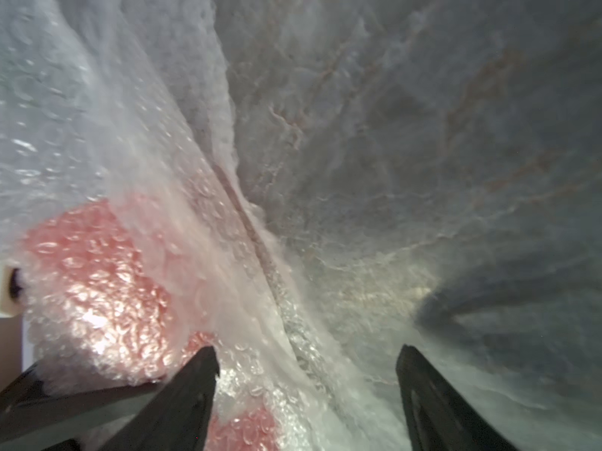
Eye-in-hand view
the bubble wrap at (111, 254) separation from fingertips	0.104 m
